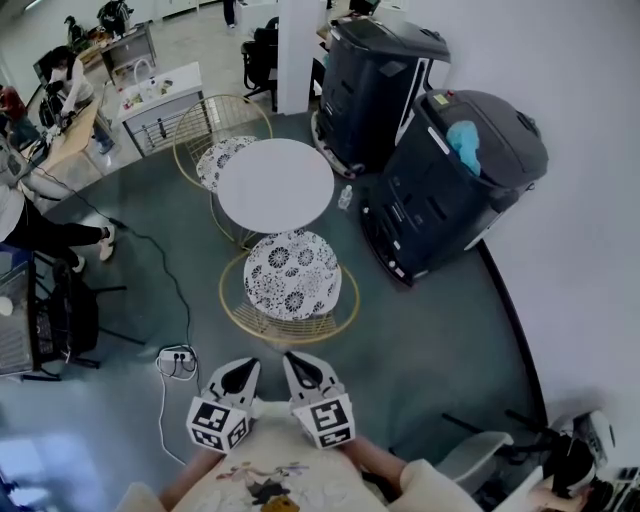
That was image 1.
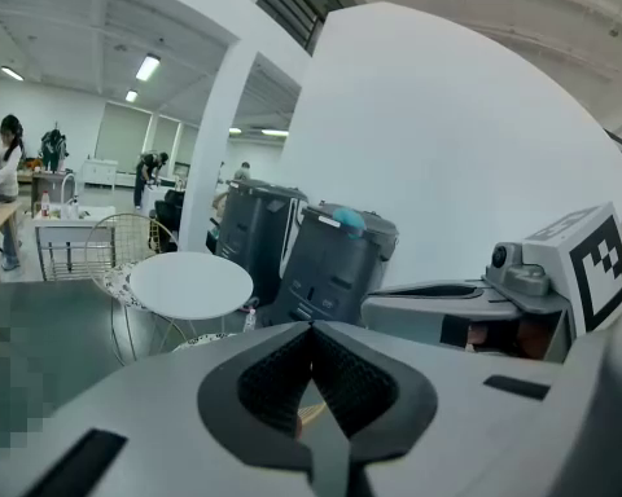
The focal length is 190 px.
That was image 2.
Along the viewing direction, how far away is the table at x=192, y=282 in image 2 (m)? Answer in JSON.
{"answer_m": 0.72}
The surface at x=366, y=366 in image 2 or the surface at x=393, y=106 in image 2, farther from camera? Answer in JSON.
{"answer": "surface at x=393, y=106 in image 2"}
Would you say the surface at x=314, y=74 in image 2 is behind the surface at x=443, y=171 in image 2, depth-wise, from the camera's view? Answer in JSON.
{"answer": true}
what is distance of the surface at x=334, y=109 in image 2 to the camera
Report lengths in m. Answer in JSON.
{"answer_m": 1.74}
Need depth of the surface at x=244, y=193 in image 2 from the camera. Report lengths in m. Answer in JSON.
{"answer_m": 1.50}
